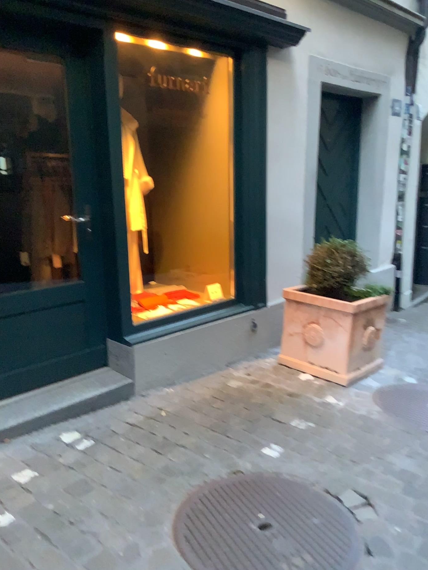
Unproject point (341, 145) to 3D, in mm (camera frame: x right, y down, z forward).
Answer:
(1223, -1337, 4650)

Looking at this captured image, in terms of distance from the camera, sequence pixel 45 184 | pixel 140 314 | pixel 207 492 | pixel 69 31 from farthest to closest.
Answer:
1. pixel 45 184
2. pixel 140 314
3. pixel 69 31
4. pixel 207 492

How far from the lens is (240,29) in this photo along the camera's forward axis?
3.01m

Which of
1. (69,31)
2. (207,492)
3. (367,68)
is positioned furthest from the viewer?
(367,68)

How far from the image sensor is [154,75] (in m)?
2.85

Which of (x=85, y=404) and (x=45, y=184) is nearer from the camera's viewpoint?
(x=85, y=404)

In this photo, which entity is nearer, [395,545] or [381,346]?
[395,545]

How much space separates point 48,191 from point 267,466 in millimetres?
2696

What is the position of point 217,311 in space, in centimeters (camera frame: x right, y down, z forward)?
(2, 19, 344)

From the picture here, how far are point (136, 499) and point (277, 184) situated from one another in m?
2.43

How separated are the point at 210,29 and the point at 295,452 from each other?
2.48m

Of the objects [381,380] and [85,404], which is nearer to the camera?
[85,404]

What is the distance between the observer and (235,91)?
3351 mm

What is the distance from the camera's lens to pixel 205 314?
3364 mm

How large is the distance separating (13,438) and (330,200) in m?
3.45

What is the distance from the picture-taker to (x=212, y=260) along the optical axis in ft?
13.7

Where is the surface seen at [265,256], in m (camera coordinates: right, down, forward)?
(0.38, -0.21, 3.63)

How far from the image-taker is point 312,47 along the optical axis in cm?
372

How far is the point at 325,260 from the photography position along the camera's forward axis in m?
3.34

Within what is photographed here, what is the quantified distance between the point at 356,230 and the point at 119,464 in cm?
355

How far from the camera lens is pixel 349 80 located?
164 inches

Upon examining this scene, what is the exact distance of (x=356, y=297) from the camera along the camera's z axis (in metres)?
3.28

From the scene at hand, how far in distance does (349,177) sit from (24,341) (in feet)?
11.2
